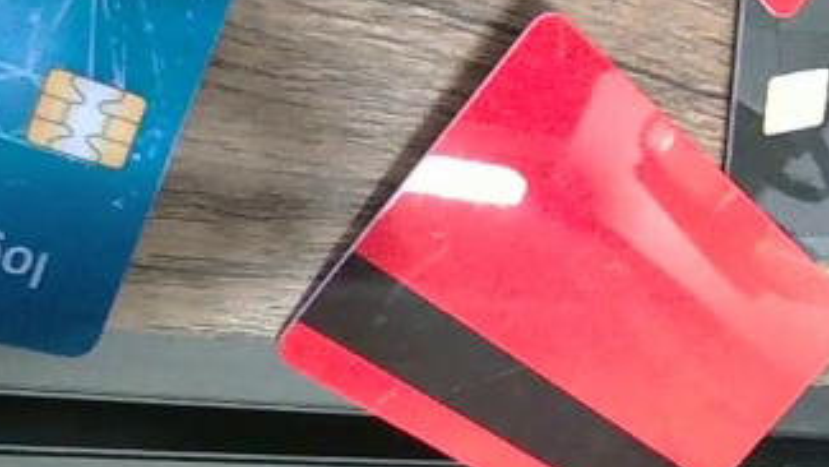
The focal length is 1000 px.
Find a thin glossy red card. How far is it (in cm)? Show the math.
Pixel: (570, 304)
Edge pixels: (462, 461), (708, 158)
Span in pixels = sqrt((708 - 462)**2 + (461 - 158)**2) = 390 px
Actual span ~ 5.4 cm
Depth = focal length * actual span / span in pixels = 1000 * 5.4 / 390 = 13.8 cm
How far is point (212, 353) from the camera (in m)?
0.12
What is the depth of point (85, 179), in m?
0.11
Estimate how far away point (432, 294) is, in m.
0.13
